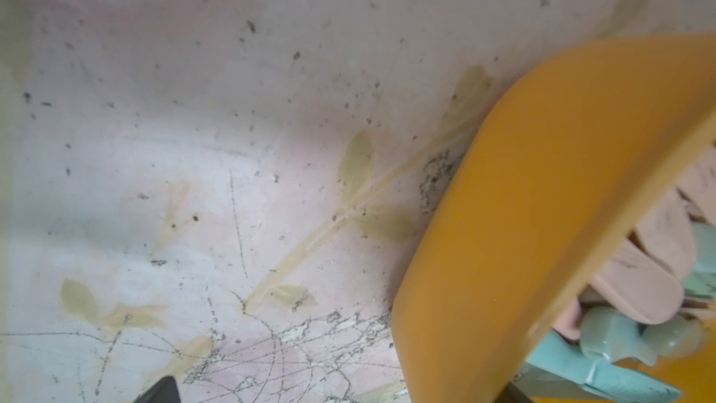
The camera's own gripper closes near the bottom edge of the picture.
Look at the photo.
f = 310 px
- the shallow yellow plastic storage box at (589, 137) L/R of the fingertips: Right
